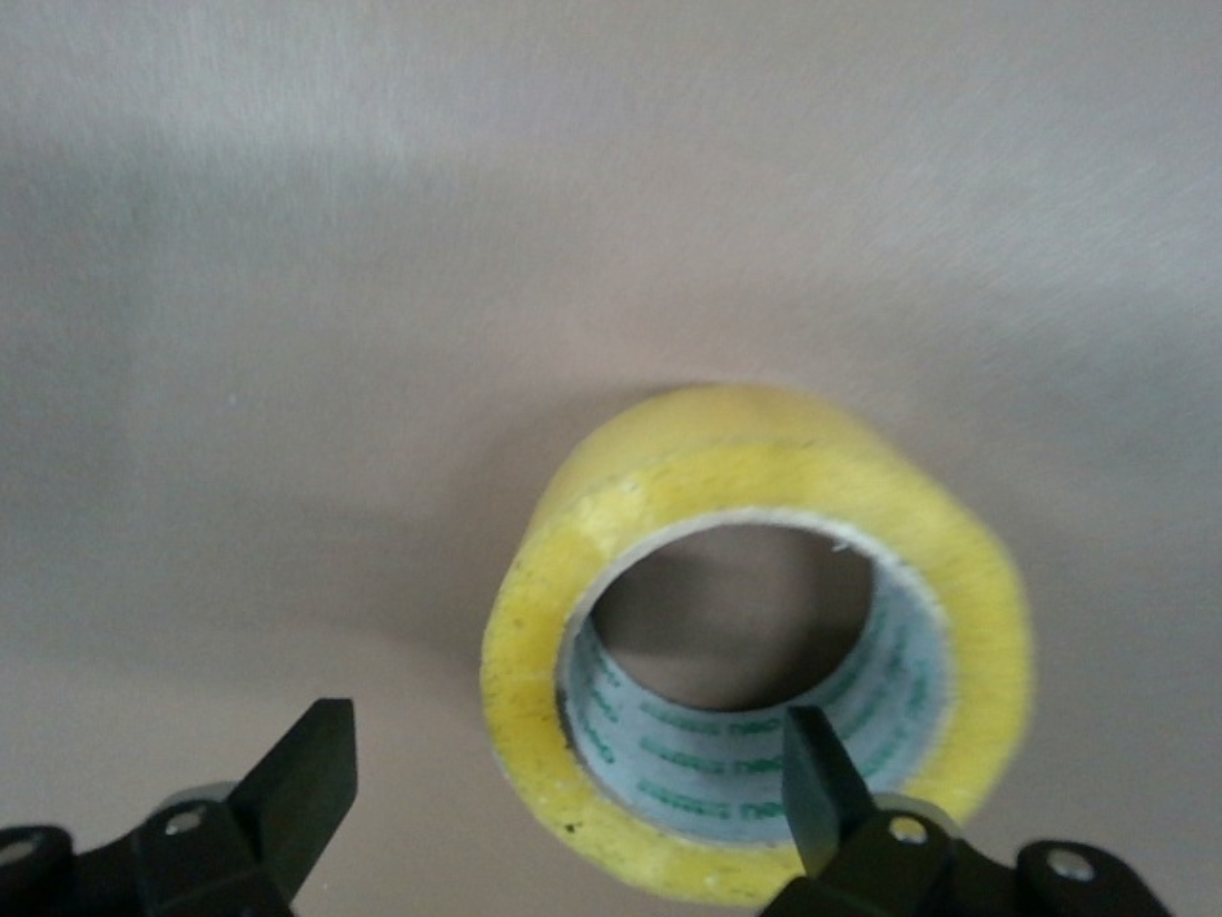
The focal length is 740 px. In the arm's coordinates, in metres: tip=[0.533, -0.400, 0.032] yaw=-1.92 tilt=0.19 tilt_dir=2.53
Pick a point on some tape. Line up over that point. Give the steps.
Tape: pixel (655, 788)
Spot straight below the gripper: (570, 746)
Offset right in the picture ≈ 0.018 m
Offset up in the picture ≈ -0.012 m
Picture right, in the arm's axes = (cos(yaw), sin(yaw)) = (cos(-1.92), sin(-1.92)) = (-0.342, -0.940)
Picture up, in the arm's axes = (-sin(yaw), cos(yaw)) = (0.940, -0.342)
Move = offset right × picture right + offset up × picture up = 0.018 × (-0.342, -0.940) + (-0.012) × (0.940, -0.342) = (-0.017, -0.013) m
Target = tip + move = (0.533, -0.400) + (-0.017, -0.013) = (0.516, -0.413) m
Length of the move = √((-0.017)² + (-0.013)²) = 0.021 m
Lined up already (within 0.02 m)? 0.021 ≥ 0.02, so no
